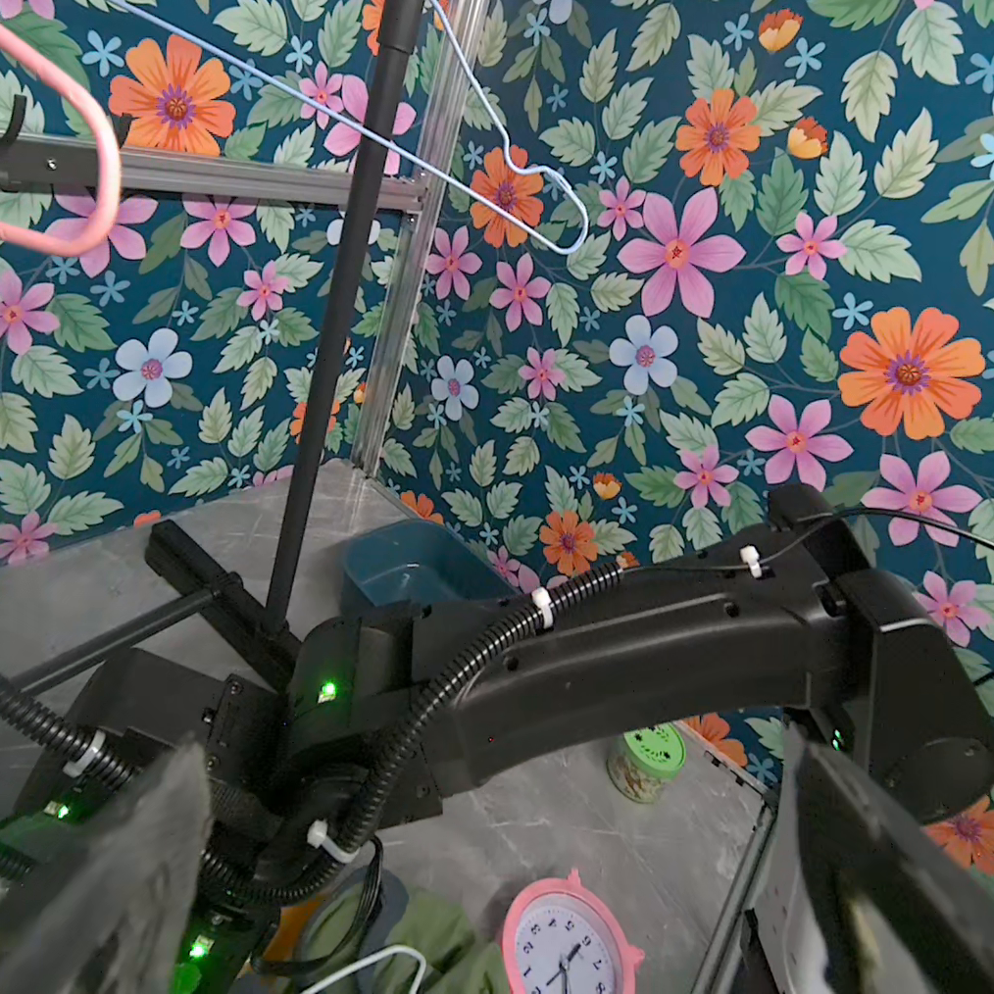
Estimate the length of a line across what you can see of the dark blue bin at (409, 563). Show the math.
Actual size ~ 16.6 cm
Opposite edges: (343, 569), (478, 557)
Size in the image = sqrt((478 - 343)**2 + (569 - 557)**2) = 136 px
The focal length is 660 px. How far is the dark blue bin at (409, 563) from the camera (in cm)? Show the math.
Depth = focal length * actual size / size in the image = 660 * 16.6 / 136 = 80.6 cm
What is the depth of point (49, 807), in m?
0.263
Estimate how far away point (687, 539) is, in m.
0.796
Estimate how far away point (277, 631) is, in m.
0.656
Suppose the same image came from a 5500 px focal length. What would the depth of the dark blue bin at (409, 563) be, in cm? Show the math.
Depth = focal length * actual size / size in the image = 5500 * 16.6 / 136 = 671.3 cm
